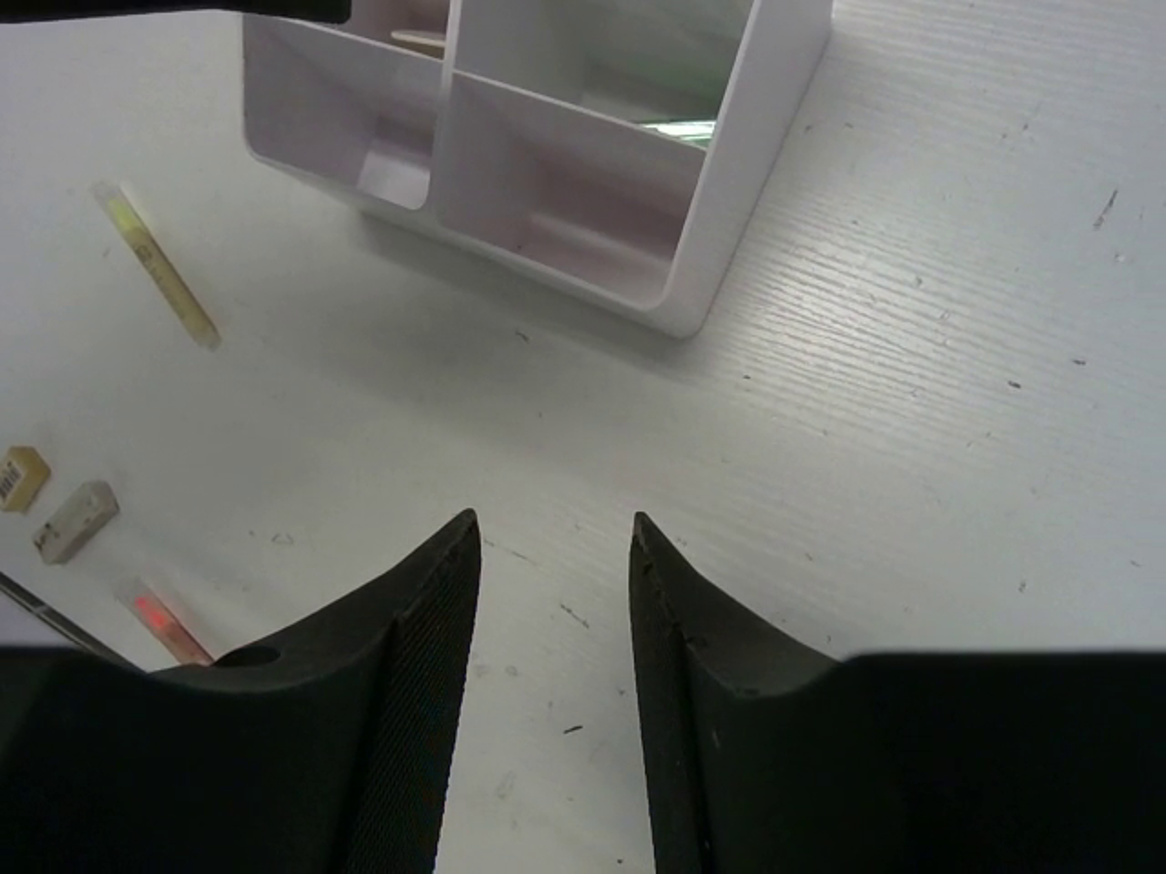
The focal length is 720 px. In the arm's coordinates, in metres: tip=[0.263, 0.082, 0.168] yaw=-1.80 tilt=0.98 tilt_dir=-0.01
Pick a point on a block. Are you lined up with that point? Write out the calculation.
Block: at (75, 523)
Going straight down, the gripper lands at: (685, 507)
Gap right in the picture: about -0.337 m
Gap up in the picture: about -0.015 m
Picture right, in the arm's axes = (cos(yaw), sin(yaw)) = (cos(-1.80), sin(-1.80)) = (-0.227, -0.974)
Picture up, in the arm's axes = (-sin(yaw), cos(yaw)) = (0.974, -0.227)
Move = gap right * picture right + gap up * picture up = -0.337 * (-0.227, -0.974) + (-0.015) * (0.974, -0.227) = (0.062, 0.332) m
Target = tip + move = (0.263, 0.082) + (0.062, 0.332) = (0.325, 0.414) m
Length of the move = sqrt(0.062^2 + 0.332^2) = 0.338 m
Lined up (within 0.02 m)? 0.338 >= 0.02, so no
